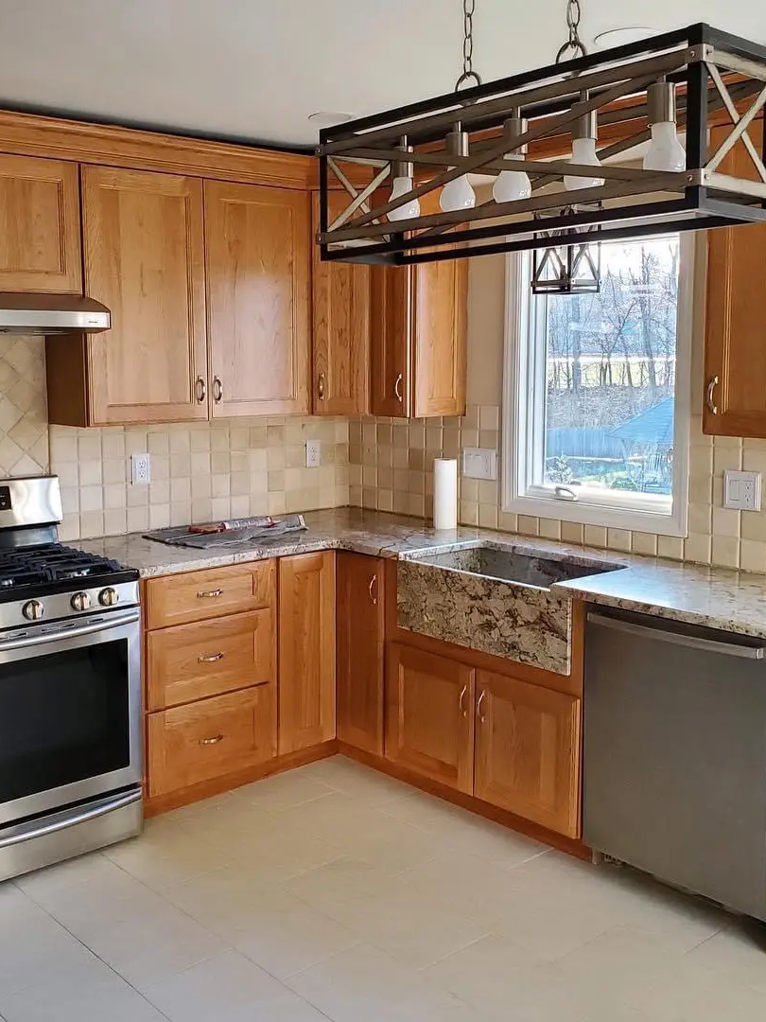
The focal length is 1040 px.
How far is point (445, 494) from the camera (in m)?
4.113
